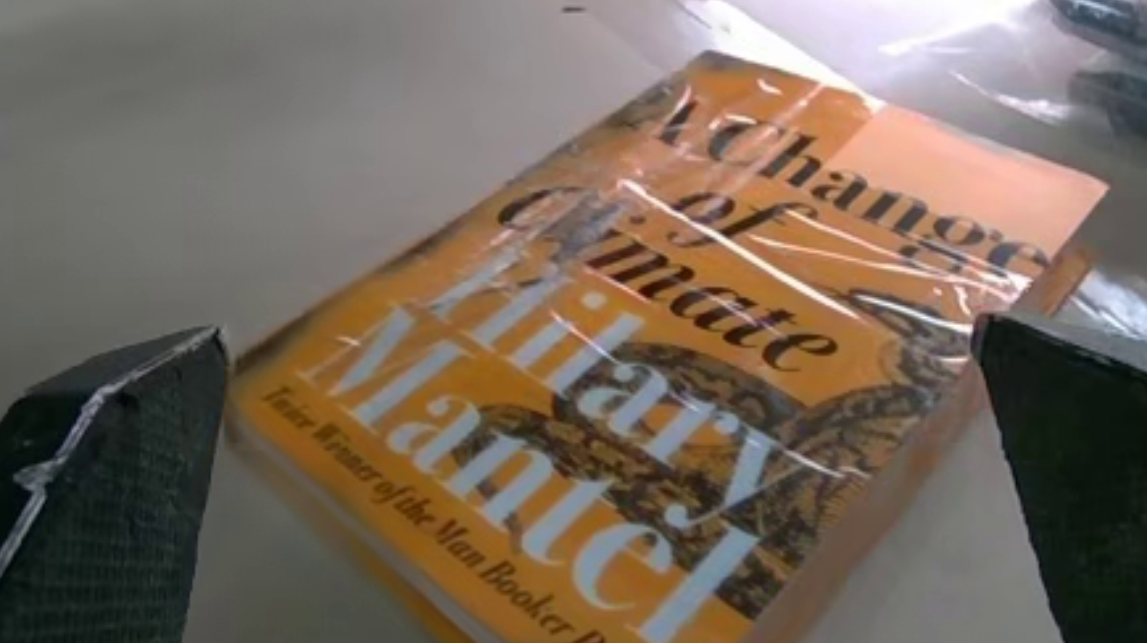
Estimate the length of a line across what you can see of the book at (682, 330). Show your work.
Physical size ~ 13.9 cm
Endpoints: (516, 177), (890, 522)
Size in pixels = sqrt((890 - 516)**2 + (522 - 177)**2) = 509 px
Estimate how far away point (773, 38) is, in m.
0.40
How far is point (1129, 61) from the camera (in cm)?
33.2
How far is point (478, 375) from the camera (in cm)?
26.2
